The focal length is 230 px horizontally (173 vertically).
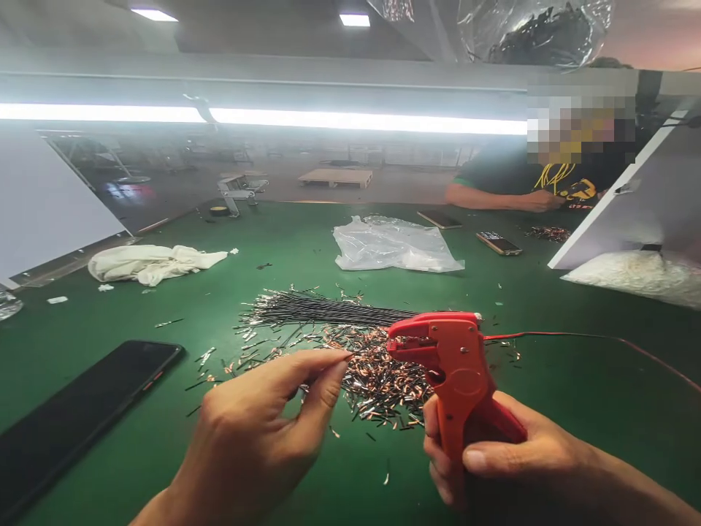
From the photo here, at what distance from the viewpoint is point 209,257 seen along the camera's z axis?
0.514 meters

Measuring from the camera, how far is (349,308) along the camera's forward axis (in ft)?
1.158

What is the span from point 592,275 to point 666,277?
0.089 meters

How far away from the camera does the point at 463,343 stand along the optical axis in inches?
6.22

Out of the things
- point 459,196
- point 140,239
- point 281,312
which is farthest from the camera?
point 459,196

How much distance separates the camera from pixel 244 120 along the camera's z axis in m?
0.242

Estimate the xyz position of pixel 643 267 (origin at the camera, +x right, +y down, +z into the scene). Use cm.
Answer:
(50.1, 1.0, 33.2)

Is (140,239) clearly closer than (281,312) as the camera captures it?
No

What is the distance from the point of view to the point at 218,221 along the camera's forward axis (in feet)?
2.346

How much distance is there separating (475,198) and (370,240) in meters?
0.573

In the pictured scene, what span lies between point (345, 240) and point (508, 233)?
46.7 centimetres

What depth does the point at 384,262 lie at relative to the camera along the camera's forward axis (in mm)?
469

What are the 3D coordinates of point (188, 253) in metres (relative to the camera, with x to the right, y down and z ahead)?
(-0.308, -0.025, 0.490)

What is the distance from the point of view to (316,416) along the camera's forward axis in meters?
0.135

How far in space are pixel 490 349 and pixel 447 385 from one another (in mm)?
176

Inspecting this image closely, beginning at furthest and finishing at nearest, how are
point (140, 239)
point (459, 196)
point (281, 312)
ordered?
1. point (459, 196)
2. point (140, 239)
3. point (281, 312)

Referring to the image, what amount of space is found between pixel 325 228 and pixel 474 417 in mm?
580

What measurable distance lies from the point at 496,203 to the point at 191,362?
0.928m

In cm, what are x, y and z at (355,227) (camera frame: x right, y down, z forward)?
(1.6, -11.2, 54.0)

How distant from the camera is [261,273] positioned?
47.2cm

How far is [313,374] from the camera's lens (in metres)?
0.148

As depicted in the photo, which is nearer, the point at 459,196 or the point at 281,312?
the point at 281,312
